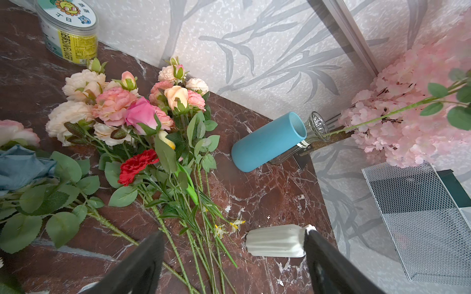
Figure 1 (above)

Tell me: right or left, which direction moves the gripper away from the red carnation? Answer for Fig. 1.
right
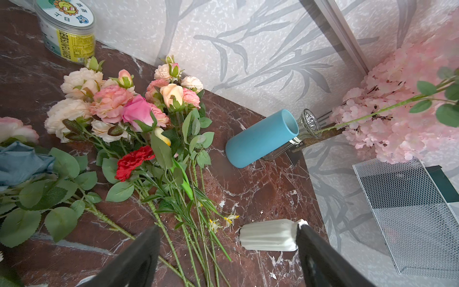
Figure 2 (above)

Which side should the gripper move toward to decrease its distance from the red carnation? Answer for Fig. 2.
left
